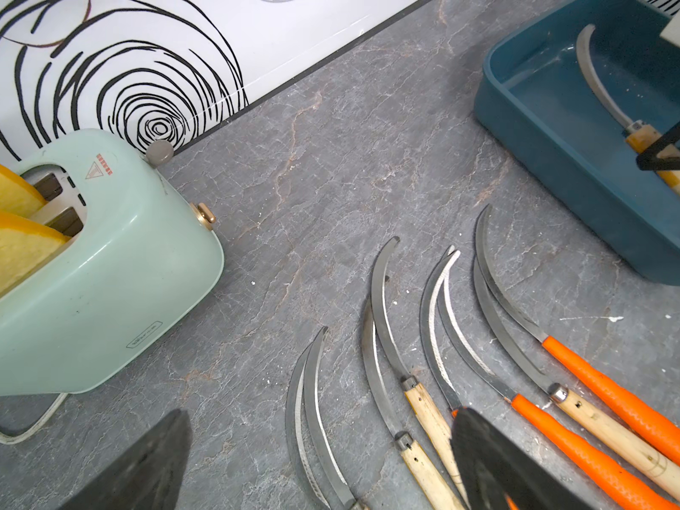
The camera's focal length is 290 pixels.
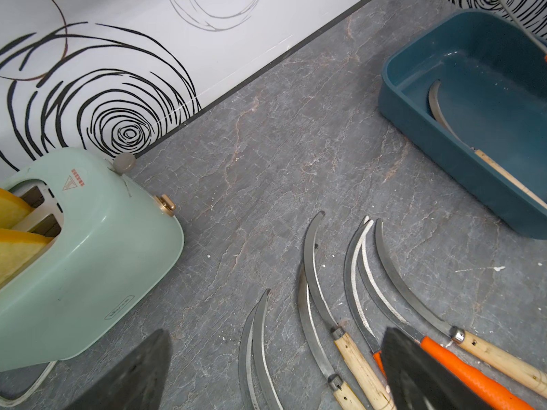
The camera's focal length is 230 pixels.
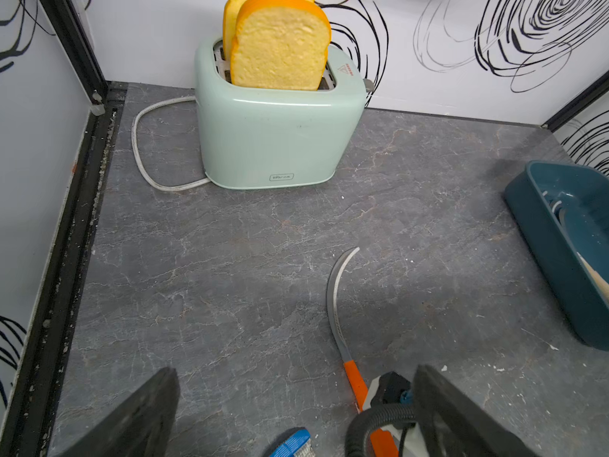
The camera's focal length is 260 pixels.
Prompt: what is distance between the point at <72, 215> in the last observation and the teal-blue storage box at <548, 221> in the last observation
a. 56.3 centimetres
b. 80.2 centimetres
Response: b

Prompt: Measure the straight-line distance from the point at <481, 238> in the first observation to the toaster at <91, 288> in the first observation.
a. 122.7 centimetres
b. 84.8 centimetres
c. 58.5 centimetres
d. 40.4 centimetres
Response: d

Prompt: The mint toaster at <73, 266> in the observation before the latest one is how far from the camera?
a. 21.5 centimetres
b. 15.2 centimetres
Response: a

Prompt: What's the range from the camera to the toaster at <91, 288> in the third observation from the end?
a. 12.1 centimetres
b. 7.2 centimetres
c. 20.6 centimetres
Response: c

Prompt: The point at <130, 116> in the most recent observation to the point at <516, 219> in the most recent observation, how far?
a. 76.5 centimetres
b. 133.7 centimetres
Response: a

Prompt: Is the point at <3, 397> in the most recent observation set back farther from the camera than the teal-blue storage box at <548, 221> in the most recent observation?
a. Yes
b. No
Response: b

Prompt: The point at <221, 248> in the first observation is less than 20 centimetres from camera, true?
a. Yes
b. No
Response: b

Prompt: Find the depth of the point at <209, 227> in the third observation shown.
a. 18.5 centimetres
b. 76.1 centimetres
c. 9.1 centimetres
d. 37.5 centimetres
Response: d

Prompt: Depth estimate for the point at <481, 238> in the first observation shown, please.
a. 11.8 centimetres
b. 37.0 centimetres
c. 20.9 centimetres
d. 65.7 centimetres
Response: b

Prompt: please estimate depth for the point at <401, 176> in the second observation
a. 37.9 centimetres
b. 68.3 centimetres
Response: a

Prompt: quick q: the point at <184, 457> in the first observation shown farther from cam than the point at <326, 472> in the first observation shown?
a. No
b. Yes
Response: a

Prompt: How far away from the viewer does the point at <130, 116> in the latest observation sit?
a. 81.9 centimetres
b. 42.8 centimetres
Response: b

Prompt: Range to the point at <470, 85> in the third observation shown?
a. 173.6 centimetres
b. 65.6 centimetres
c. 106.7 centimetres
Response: b

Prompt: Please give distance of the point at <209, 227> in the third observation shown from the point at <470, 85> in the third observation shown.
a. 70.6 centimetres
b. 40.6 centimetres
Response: a

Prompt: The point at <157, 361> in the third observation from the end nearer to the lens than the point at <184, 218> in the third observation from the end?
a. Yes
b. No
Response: b

